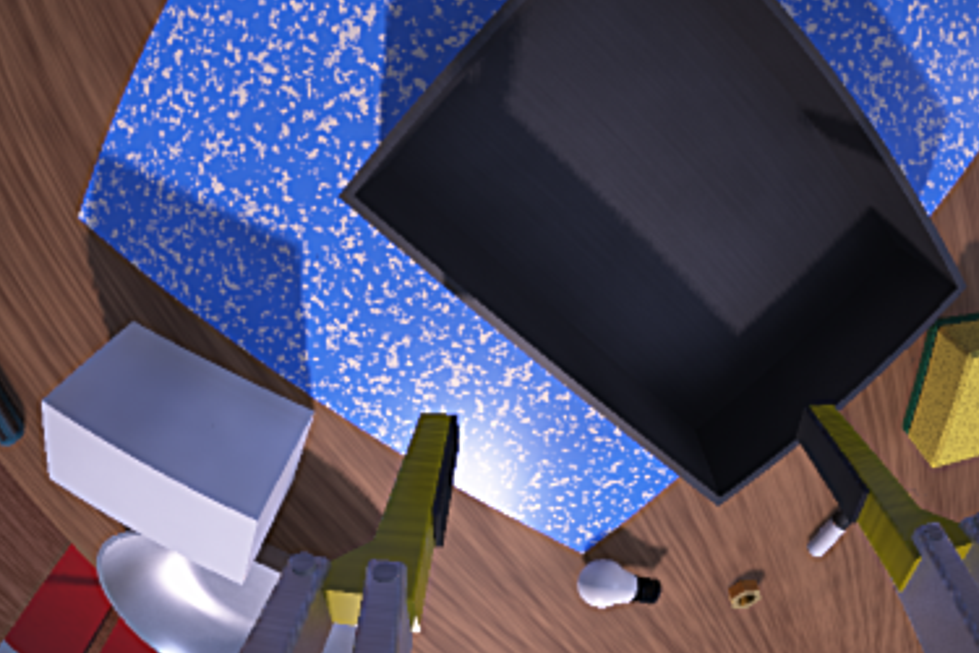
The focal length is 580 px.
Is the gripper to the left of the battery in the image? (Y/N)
Y

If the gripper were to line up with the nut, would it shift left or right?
right

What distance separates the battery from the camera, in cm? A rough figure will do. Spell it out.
twenty-four centimetres

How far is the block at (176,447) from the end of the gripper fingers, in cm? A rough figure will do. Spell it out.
sixteen centimetres

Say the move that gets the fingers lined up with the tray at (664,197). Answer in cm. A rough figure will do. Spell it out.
right two centimetres, up five centimetres

